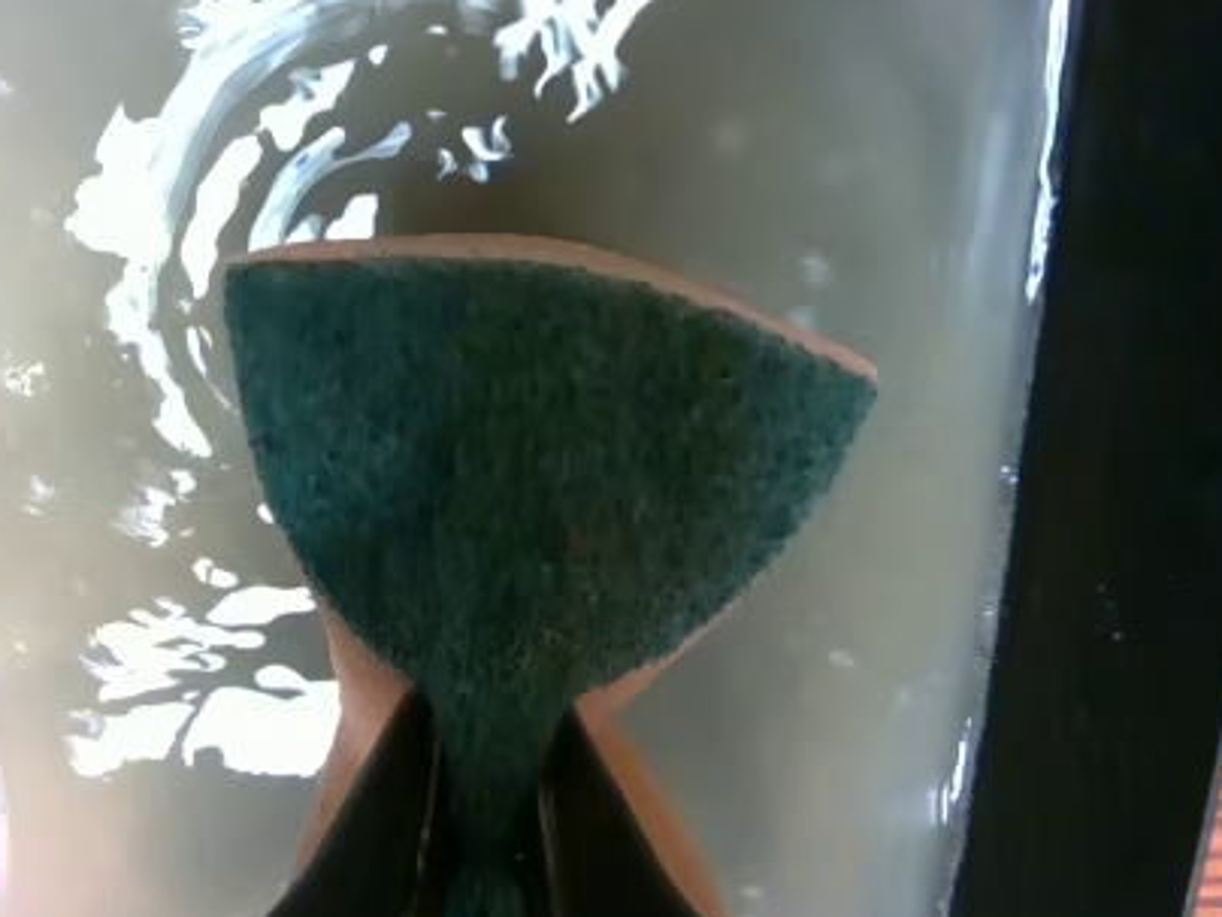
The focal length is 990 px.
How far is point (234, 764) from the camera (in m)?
0.158
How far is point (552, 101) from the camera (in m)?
0.133
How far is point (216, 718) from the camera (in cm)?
15.6
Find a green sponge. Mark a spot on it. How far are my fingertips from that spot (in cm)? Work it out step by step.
Where the fingertips would meet: at (479, 747), depth ≈ 9.5 cm
Green sponge: at (555, 434), depth ≈ 8.5 cm
Forward = object depth - fingertip depth = 8.5 - 9.5 = -1.0 cm
Right of the fingertips ≈ 0.7 cm
Down from the fingertips ≈ -3.1 cm
Straight-line distance = sqrt(forward^2 + right^2 + down^2) = sqrt((-1.0)^2 + 0.7^2 + (-3.1)^2) = 3.3 cm
